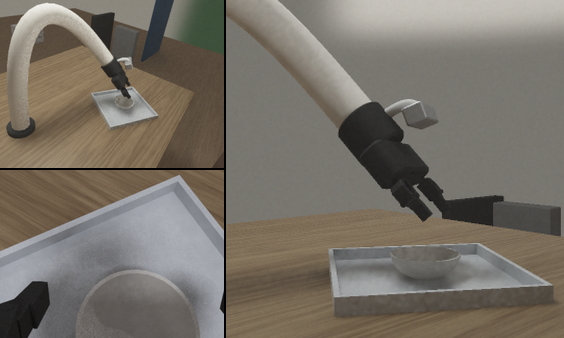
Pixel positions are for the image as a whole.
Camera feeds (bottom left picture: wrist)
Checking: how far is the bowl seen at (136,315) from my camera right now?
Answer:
Measured from the camera, the bowl seen at (136,315) is 177 mm away.
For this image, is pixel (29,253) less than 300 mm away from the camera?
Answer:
Yes
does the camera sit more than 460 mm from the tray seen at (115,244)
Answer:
No
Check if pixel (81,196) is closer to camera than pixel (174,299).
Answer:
No
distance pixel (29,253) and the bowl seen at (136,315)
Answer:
The distance separating pixel (29,253) and the bowl seen at (136,315) is roughly 111 mm.
